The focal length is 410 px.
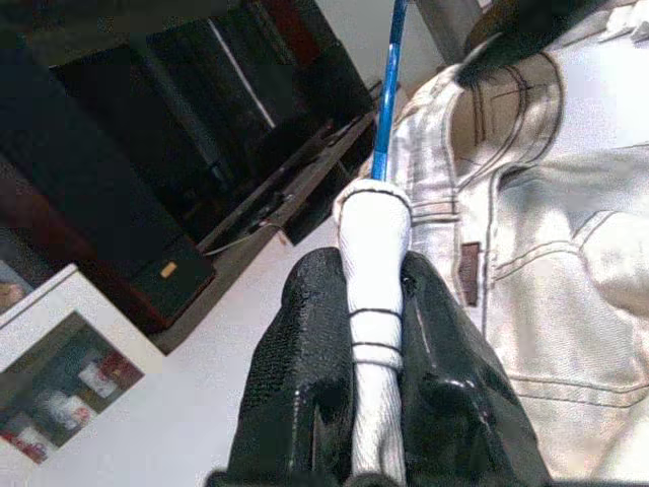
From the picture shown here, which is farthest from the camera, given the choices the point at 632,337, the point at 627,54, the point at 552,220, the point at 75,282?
the point at 75,282

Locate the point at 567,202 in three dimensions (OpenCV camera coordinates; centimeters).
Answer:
(16.4, -2.8, 28.3)

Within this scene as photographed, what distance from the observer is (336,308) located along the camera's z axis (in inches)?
2.73

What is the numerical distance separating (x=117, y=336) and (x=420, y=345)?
1028 mm

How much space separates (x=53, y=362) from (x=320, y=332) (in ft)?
3.394

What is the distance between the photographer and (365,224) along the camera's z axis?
82 mm

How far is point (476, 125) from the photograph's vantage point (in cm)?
27.4

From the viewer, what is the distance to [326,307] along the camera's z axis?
0.224ft

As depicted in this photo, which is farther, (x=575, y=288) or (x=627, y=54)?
(x=627, y=54)

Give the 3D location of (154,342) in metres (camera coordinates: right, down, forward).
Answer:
(-0.450, 0.257, 1.067)

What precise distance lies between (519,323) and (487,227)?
0.069 m

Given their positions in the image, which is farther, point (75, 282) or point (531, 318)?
point (75, 282)

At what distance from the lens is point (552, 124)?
0.271 meters

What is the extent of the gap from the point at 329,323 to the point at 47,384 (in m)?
1.042

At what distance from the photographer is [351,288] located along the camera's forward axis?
0.243 ft

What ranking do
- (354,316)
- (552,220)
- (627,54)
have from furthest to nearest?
(627,54), (552,220), (354,316)

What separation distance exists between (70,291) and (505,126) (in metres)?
0.936

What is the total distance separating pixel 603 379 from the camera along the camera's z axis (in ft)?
0.539

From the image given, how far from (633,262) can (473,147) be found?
0.391 feet

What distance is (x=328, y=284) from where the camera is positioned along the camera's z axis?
7.4 centimetres

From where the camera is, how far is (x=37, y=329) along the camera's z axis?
838mm

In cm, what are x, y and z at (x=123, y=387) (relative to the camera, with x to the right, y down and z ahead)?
(-48.5, 34.0, 97.2)

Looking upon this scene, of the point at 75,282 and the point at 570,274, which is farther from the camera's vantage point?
the point at 75,282
